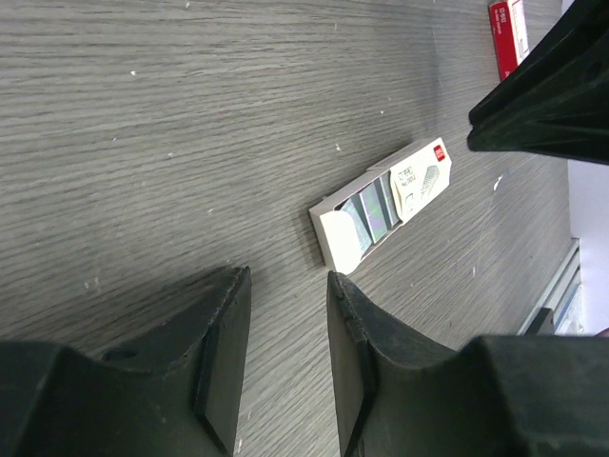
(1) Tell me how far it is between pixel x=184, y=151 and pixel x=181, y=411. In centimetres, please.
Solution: 9.5 centimetres
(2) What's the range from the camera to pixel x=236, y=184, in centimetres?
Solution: 15.3 centimetres
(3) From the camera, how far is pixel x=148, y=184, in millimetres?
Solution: 127 millimetres
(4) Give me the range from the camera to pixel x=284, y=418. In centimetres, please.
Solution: 17.1 centimetres
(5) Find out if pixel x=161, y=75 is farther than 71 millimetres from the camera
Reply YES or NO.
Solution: YES
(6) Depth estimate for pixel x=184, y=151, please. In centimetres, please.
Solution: 13.6 centimetres
